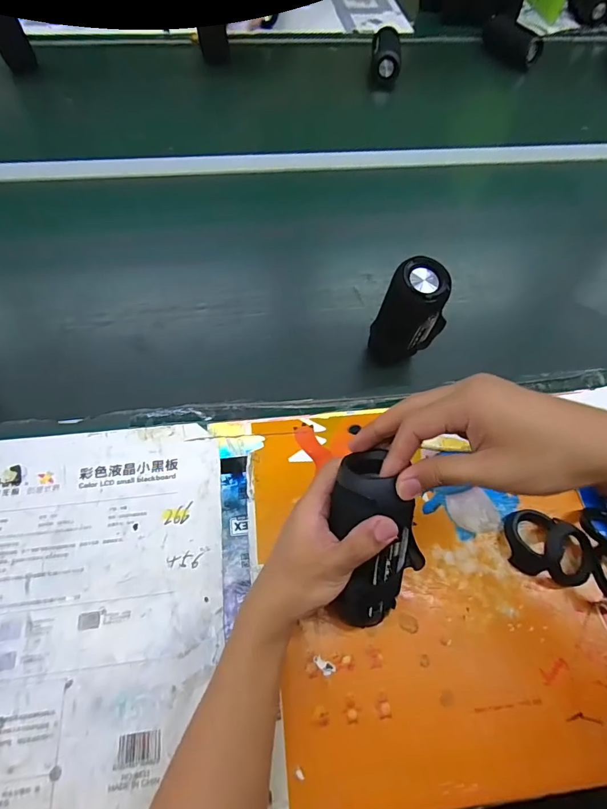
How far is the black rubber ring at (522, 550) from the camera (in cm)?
44.0
